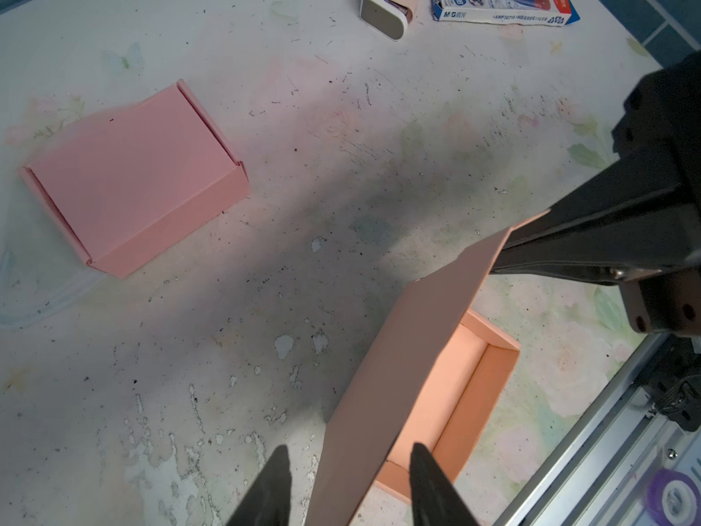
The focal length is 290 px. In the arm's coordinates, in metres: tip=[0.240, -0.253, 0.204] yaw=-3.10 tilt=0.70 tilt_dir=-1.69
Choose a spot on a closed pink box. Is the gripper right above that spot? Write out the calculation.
Closed pink box: at (134, 178)
Where the gripper would land: (317, 393)
Offset right in the image ≈ -0.166 m
Offset up in the image ≈ 0.176 m
Image right, in the arm's axes = (cos(yaw), sin(yaw)) = (cos(-3.10), sin(-3.10)) = (-0.999, -0.042)
Image up, in the arm's axes = (-sin(yaw), cos(yaw)) = (0.042, -0.999)
Move = offset right · image right + offset up · image up = -0.166 · (-0.999, -0.042) + 0.176 · (0.042, -0.999) = (0.173, -0.169) m
Target = tip + move = (0.240, -0.253) + (0.173, -0.169) = (0.413, -0.422) m
Length of the move = √(0.173² + (-0.169)²) = 0.242 m
Lined up (within 0.02 m)? 0.242 ≥ 0.02, so no
